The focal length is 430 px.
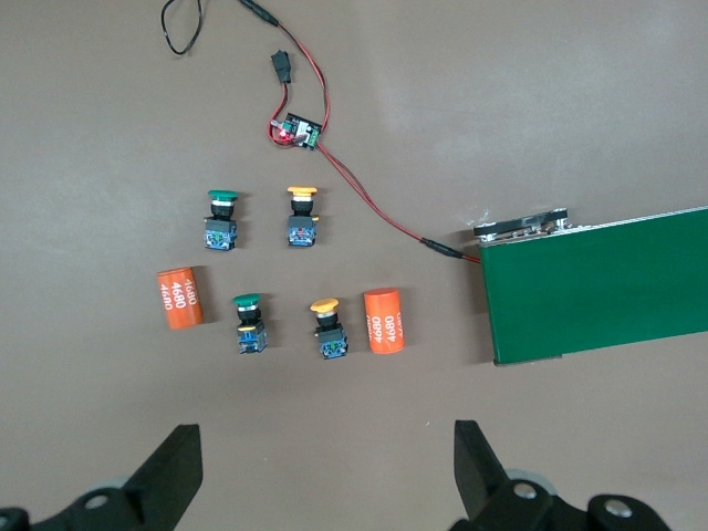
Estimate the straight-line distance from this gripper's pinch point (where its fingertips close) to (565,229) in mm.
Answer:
452

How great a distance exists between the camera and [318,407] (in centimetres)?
63.1

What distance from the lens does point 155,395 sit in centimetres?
64.0

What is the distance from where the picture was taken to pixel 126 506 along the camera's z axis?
0.101m

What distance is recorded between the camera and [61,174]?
0.596m

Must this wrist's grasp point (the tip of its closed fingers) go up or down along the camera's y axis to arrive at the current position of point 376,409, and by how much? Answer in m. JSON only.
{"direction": "down", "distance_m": 0.142}

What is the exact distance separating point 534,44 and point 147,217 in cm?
56.8

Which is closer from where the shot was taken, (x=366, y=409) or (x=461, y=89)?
(x=461, y=89)

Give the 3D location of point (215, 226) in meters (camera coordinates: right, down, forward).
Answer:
(-0.189, -0.059, 0.569)

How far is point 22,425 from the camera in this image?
2.151ft

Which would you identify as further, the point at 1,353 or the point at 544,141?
the point at 1,353

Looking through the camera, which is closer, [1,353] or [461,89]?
[461,89]

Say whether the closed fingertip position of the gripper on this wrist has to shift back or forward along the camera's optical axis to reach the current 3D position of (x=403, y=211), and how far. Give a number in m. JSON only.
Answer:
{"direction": "forward", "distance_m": 0.419}

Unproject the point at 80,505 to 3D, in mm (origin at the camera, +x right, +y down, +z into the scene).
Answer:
(-67, 56, 102)

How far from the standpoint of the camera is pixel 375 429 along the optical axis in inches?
24.85

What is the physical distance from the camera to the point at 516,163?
566mm

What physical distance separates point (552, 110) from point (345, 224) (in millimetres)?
309

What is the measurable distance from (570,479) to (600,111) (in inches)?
20.50

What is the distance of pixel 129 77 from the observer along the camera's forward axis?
0.572m

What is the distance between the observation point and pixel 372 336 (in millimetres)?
573

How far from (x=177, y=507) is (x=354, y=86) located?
0.537m

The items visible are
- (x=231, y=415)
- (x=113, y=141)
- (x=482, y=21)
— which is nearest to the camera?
(x=482, y=21)

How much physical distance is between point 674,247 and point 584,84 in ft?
0.761

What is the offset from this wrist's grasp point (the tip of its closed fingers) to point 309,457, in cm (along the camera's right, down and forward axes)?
(-6.2, 21.9, 47.8)

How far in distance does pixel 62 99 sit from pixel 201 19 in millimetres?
222

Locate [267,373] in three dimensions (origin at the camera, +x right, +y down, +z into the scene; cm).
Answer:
(-13.2, 15.1, 62.8)

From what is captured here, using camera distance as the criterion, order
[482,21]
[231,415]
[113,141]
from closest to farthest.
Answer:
[482,21], [113,141], [231,415]
